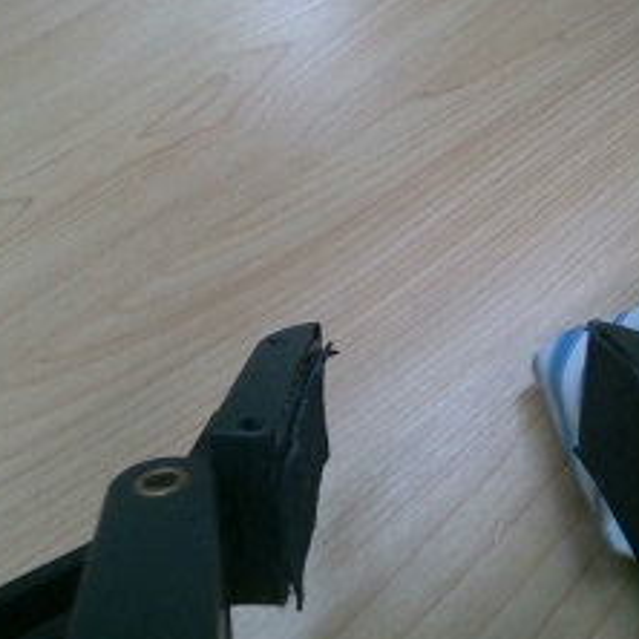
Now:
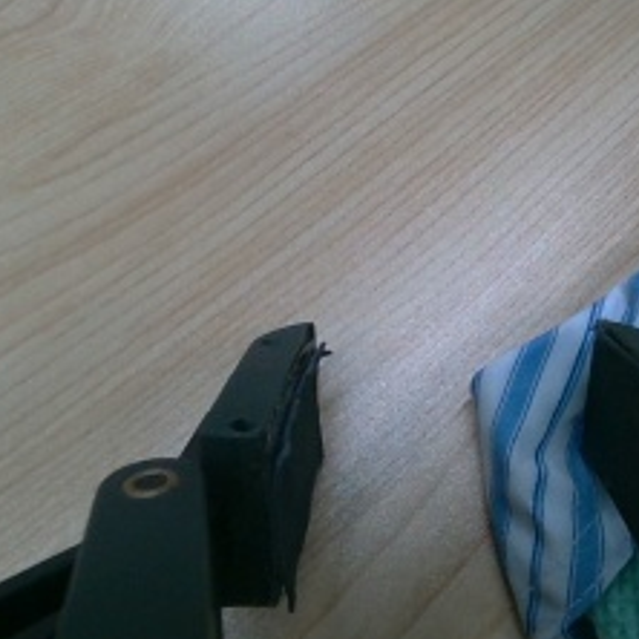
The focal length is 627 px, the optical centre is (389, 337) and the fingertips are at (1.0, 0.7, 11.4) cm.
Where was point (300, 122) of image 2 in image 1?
[409, 199]
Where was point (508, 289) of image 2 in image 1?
[557, 320]
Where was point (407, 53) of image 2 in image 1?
[483, 153]
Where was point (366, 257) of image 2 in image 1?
[458, 294]
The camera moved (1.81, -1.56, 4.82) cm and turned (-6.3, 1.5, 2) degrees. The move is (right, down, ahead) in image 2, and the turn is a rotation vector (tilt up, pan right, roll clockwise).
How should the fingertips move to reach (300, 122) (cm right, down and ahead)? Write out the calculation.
Match in image 1: (409, 199)
Lens distortion: small
With the camera's turn undone = (409, 199) rotated by (6.3, -1.5, -2) degrees = (387, 124)
Disparity in x = 387 - 300 = 87 px
Pixels from centre = 387 - 389 = -2 px
Depth = (focal length × move right - pixels from centre × move ahead) / disparity = (627 × 1.81 - (-2) × 4.82) / 87 = (1134.87 - (-9.64)) / 87 = 1144.51 / 87 = 13.2 cm
Right of the camera = (x - centre x) × depth / focal length = (300 - 389) × 13.2 / 627 = -1.9 cm
Down from the camera = (y - centre y) × depth / focal length = (122 - 337) × 13.2 / 627 = -4.5 cm
From the fingertips = (right, down, depth) - fingertips = (-1.9, -4.5, 13.2) - (1.0, 0.7, 11.4) = (-2.9, -5.2, 1.8) cm
Between the fingers? no
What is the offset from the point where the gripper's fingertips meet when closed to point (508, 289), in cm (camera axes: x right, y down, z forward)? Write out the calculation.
Match in image 1: (557, 320)
Lens distortion: small
With the camera's turn undone = (557, 320) rotated by (6.3, -1.5, -2) degrees = (539, 245)
Disparity in y = 245 - 289 = -44 px
Pixels from centre = 245 - 337 = -92 px
Depth = (focal length × move down - pixels from centre × move ahead) / disparity = (627 × (-1.56) - (-92) × 4.82) / (-44) = (-978.12 - (-443.44)) / (-44) = -534.68 / (-44) = 12.2 cm
Right of the camera = (x - centre x) × depth / focal length = (508 - 389) × 12.2 / 627 = 2.3 cm
Down from the camera = (y - centre y) × depth / focal length = (289 - 337) × 12.2 / 627 = -0.9 cm
From the fingertips = (right, down, depth) - fingertips = (2.3, -0.9, 12.2) - (1.0, 0.7, 11.4) = (1.3, -1.6, 0.8) cm
Between the fingers? maybe
